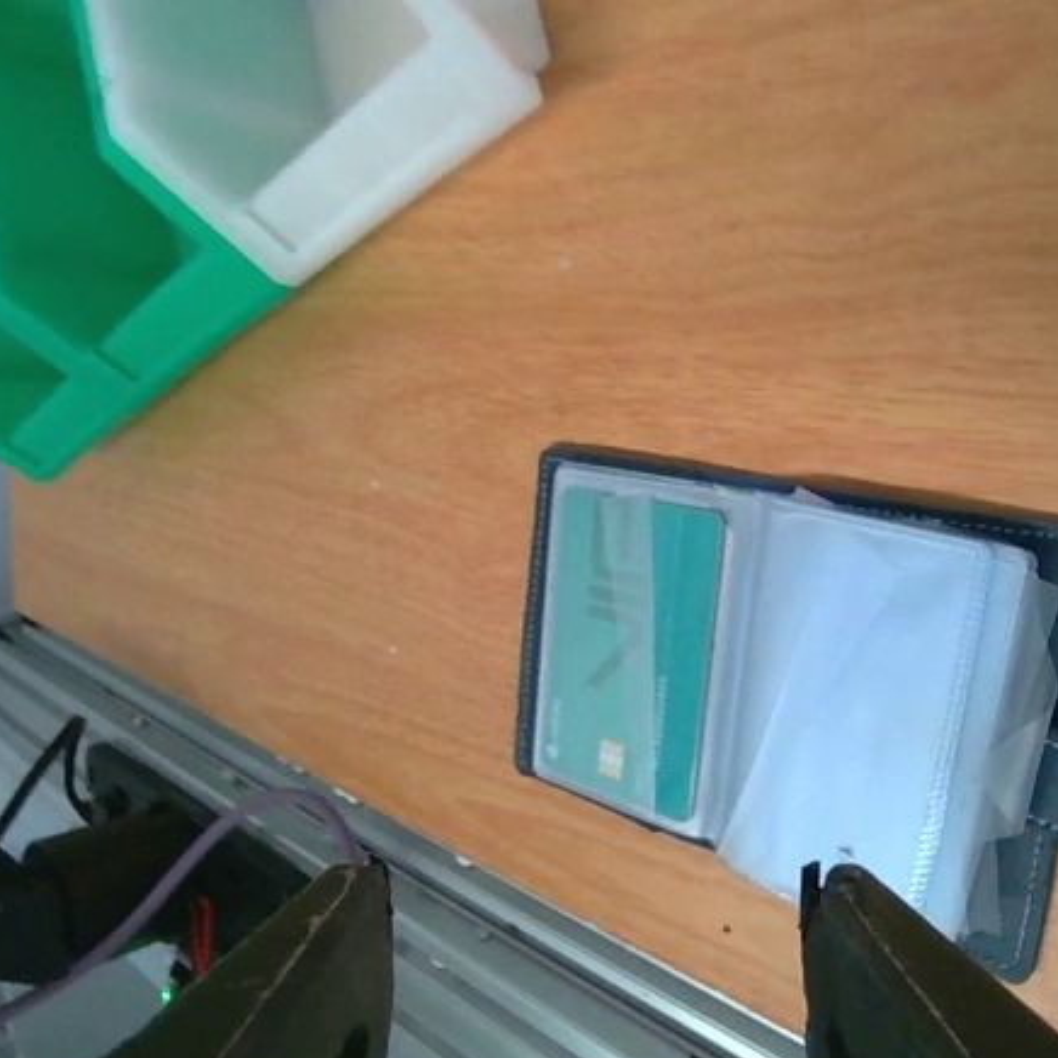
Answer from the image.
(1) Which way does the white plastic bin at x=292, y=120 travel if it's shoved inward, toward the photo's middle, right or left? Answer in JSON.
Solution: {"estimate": "right"}
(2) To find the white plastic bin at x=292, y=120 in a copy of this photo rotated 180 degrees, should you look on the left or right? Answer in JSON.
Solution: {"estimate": "right"}
